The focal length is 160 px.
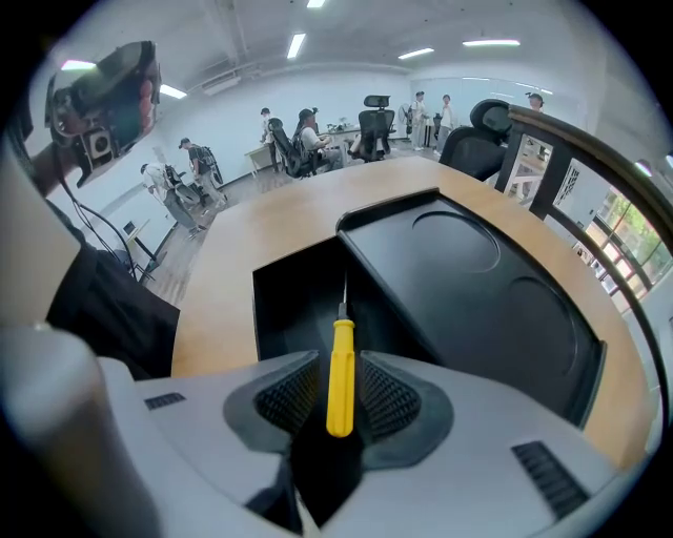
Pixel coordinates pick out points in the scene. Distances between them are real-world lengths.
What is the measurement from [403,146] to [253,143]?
4319 mm

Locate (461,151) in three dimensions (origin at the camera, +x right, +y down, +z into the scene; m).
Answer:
(0.523, -0.512, 0.475)

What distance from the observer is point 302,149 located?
5.953ft

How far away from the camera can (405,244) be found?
0.13 metres

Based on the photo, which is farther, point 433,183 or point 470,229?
point 433,183

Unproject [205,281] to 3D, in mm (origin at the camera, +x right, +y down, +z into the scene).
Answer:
(-244, 17, 243)

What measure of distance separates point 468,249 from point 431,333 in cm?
8.5

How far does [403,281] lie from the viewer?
0.347 feet

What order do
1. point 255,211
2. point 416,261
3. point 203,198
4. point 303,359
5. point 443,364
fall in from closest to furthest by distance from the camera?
point 443,364 < point 303,359 < point 416,261 < point 255,211 < point 203,198

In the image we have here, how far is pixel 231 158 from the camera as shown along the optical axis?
3398mm

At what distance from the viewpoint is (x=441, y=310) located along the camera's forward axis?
3.42 inches

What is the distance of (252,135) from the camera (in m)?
3.17

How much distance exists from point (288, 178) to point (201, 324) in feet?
12.47

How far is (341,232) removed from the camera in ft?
0.47

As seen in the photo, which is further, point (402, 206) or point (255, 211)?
point (255, 211)

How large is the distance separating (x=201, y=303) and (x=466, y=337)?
329 mm

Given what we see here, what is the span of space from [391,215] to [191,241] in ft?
11.85

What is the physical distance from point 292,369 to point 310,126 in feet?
8.93

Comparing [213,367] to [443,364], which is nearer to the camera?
[443,364]

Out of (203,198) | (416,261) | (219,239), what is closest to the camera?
(416,261)

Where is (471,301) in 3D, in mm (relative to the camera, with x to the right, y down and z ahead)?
(87, 19, 85)

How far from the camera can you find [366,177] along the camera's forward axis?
1.384ft

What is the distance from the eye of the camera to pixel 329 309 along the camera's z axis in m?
0.18
